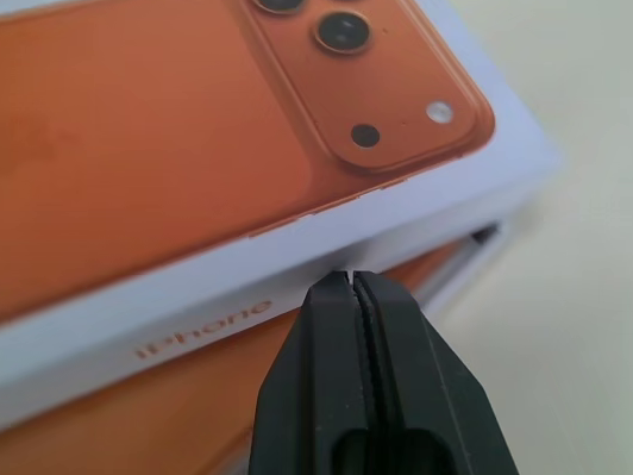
What's the depth of the spot at pixel column 382, row 444 in this frame? (in centimetres) Round it. Number only. 6
Let me know the depth of the spot at pixel column 284, row 44. (in centimetres) Round it. Number only. 12
How big is the depth gap between the spot at pixel column 56, row 14 and the spot at pixel column 155, row 277? (in centimetres) Round it. Number only. 3
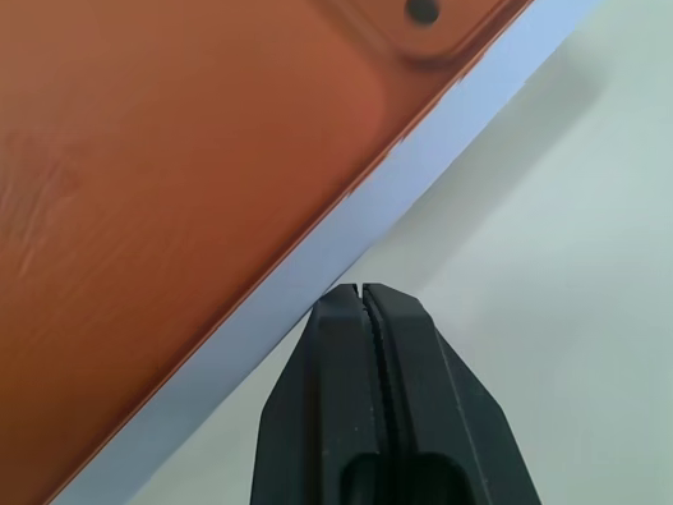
What's the depth of the spot at pixel column 308, row 44 in this frame? (in centimetres) Round it. Number only. 10
Let me know the depth of the spot at pixel column 22, row 184. (in centimetres) Round it. Number only. 9
How big is the depth gap between the spot at pixel column 515, row 310 and the spot at pixel column 252, row 261? (in centimetres) Round it. Number only. 5
